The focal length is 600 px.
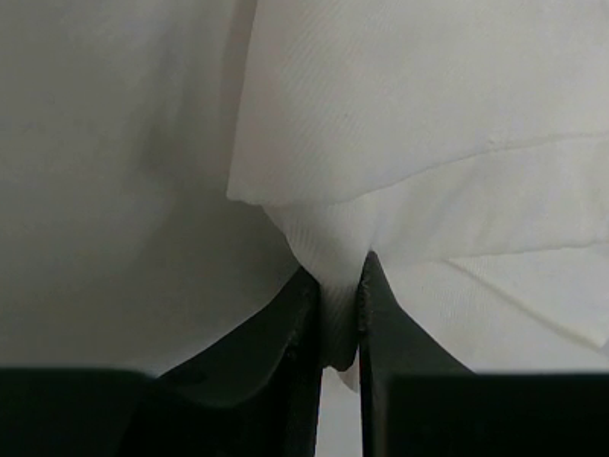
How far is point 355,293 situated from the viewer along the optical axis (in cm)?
12.6

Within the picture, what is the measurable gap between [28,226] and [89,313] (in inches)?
0.89

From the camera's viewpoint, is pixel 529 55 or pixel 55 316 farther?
pixel 529 55

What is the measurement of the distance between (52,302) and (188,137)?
4.1 cm

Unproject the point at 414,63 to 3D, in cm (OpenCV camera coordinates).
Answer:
(2.6, -3.9, 13.6)

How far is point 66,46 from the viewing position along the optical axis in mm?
104

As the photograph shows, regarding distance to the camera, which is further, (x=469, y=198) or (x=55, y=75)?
(x=469, y=198)

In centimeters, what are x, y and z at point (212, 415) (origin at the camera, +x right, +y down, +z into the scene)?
(-0.7, 1.3, 4.5)

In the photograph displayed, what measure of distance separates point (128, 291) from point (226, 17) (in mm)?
59

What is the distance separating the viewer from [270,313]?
10.4cm

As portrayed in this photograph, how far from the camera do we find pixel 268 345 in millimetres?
90

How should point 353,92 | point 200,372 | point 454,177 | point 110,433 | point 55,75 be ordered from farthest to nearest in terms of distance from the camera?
point 454,177 → point 353,92 → point 55,75 → point 200,372 → point 110,433

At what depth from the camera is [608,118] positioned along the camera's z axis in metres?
0.185

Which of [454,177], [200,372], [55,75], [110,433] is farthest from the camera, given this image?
[454,177]

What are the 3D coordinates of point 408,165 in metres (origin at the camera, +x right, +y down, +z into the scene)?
(0.026, -0.016, 0.144)

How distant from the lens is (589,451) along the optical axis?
3.0 centimetres

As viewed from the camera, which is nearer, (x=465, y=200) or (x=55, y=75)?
(x=55, y=75)

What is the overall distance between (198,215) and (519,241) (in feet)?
0.334

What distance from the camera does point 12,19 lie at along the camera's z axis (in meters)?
0.099

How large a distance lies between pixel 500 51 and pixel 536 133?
3.1cm

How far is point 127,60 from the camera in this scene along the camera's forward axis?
109mm

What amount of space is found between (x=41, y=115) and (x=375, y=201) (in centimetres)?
7.3

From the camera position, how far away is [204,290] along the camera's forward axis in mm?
137
